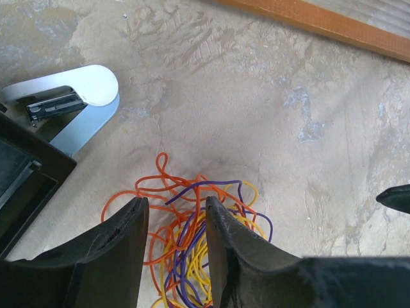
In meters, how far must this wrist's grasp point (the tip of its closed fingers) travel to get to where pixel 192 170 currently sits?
0.079

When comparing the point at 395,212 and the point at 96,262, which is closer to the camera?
the point at 96,262

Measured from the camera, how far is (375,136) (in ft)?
1.059

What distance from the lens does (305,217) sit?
27.8 centimetres

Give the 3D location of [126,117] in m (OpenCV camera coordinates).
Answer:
(-0.059, -0.027, 0.202)

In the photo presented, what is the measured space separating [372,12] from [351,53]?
0.057 m

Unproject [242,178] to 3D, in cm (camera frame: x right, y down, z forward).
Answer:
(3.3, 2.2, 24.6)

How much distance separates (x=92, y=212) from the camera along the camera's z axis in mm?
192

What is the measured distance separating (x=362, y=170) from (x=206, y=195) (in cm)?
19.4

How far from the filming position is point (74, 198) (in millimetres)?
186

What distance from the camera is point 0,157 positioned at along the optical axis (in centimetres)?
16.5

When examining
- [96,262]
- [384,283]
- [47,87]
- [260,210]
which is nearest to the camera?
[384,283]

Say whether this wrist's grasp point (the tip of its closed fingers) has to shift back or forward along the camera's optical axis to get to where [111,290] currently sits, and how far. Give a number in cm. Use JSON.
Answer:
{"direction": "back", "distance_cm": 7.1}

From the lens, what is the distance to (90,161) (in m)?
0.191

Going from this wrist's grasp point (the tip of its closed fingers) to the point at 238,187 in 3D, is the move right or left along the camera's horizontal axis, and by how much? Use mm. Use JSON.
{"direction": "right", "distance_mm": 45}

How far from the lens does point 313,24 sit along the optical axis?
249mm

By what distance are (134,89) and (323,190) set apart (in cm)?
21.2

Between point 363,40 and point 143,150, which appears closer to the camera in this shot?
point 143,150

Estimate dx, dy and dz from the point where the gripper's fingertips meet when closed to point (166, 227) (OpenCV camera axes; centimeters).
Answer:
(-1.5, 3.1, 6.8)

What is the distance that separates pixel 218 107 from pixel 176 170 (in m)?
0.064

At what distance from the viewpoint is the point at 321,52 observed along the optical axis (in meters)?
0.287

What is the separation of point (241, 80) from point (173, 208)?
0.124 m

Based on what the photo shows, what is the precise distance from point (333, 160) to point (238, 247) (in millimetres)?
248

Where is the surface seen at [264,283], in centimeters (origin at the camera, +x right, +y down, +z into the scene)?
(1.0, 2.1, 4.5)

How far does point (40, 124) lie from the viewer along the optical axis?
170 millimetres

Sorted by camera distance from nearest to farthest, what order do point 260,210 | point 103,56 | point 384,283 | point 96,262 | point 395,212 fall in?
point 384,283 < point 96,262 < point 103,56 < point 260,210 < point 395,212

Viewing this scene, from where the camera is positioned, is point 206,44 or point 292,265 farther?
point 206,44
